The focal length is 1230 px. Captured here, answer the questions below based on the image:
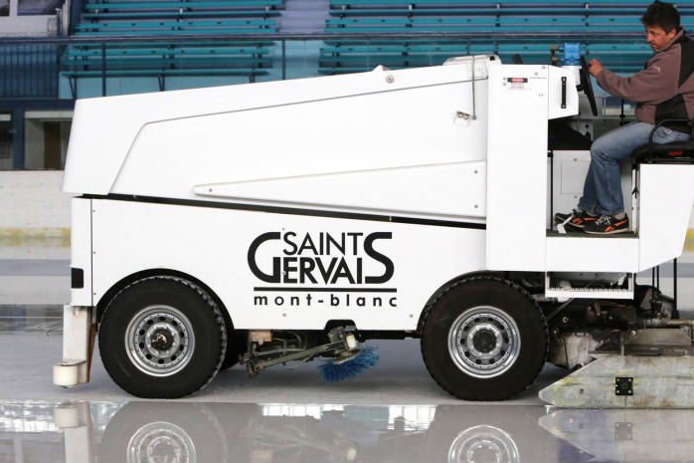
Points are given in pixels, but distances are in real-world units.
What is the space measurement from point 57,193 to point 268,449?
1786 cm

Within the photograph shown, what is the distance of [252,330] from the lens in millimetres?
7006

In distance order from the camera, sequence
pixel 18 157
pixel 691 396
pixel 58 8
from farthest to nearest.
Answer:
pixel 58 8
pixel 18 157
pixel 691 396

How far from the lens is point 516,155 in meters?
6.53

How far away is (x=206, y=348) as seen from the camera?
6804mm

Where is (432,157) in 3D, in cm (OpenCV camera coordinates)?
(46, -40, 669)

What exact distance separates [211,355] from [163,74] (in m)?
17.1

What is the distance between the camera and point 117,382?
6.94 metres

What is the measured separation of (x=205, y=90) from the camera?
6.79 metres

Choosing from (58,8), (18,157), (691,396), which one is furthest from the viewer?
(58,8)

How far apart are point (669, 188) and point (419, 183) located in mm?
1325

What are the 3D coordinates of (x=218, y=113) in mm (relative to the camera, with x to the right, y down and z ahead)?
(-710, -652, 6842)

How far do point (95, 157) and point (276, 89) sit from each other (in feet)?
3.54

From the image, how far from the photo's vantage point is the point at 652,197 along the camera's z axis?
21.2ft

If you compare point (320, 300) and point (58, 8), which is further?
point (58, 8)

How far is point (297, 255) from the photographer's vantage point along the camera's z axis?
6.78 metres

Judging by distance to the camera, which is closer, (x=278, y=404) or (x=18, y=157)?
(x=278, y=404)

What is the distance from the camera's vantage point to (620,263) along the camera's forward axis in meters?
6.51

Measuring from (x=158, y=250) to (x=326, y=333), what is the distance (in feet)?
3.49

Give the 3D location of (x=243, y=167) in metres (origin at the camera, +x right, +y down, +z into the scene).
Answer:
(-0.57, -0.35, 6.80)

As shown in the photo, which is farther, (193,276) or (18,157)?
(18,157)

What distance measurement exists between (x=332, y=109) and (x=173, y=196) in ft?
3.31

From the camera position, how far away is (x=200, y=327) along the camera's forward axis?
6795 mm
